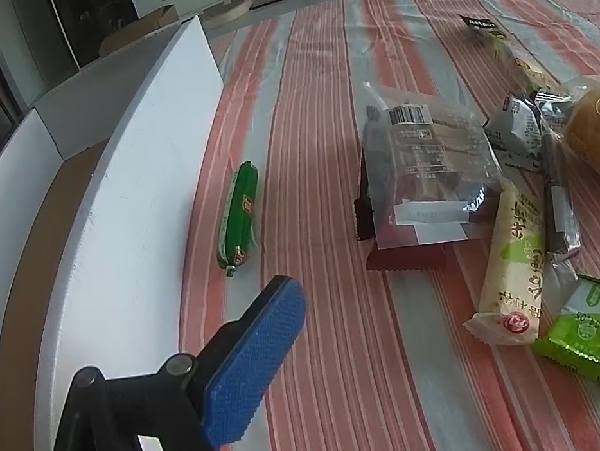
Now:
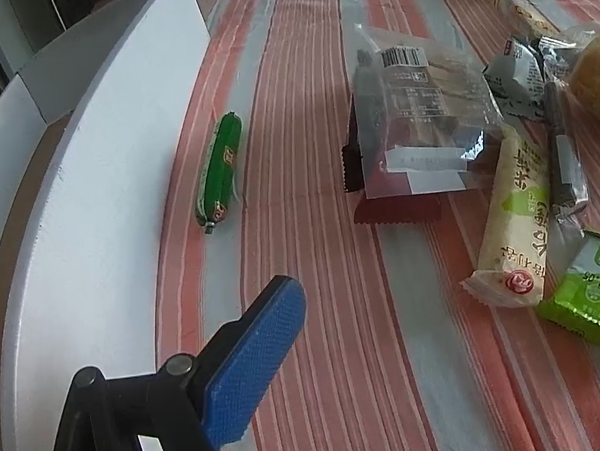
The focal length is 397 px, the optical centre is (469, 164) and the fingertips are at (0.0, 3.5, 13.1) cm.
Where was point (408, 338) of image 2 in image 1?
[416, 374]
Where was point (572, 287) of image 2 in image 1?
[565, 327]
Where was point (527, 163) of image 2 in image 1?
[524, 214]
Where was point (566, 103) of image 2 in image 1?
[561, 154]
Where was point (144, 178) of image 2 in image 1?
[167, 223]
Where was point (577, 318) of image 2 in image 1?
[570, 354]
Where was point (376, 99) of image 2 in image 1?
[385, 155]
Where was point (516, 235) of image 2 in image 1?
[513, 281]
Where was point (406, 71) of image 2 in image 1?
[412, 128]
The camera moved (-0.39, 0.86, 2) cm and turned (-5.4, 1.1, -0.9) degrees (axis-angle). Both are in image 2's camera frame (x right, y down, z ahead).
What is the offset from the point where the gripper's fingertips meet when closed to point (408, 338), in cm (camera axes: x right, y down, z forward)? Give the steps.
Same point in image 1: (416, 374)
Lens distortion: too large to triangulate
Depth ≈ 17.1 cm
Right of the camera ≈ -2.9 cm
Down from the camera ≈ 8.1 cm
Offset = (right, down, depth) − fingertips = (-2.9, 8.1, 17.1) − (0.0, 3.5, 13.1) = (-2.9, 4.6, 4.0) cm
Between the fingers? no
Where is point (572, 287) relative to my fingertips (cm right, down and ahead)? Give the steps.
Same point in image 1: (565, 327)
Lens distortion: too large to triangulate
Depth ≈ 17.1 cm
Right of the camera ≈ 4.7 cm
Down from the camera ≈ 5.6 cm
Offset = (right, down, depth) − fingertips = (4.7, 5.6, 17.1) − (0.0, 3.5, 13.1) = (4.7, 2.1, 4.0) cm
Between the fingers? no
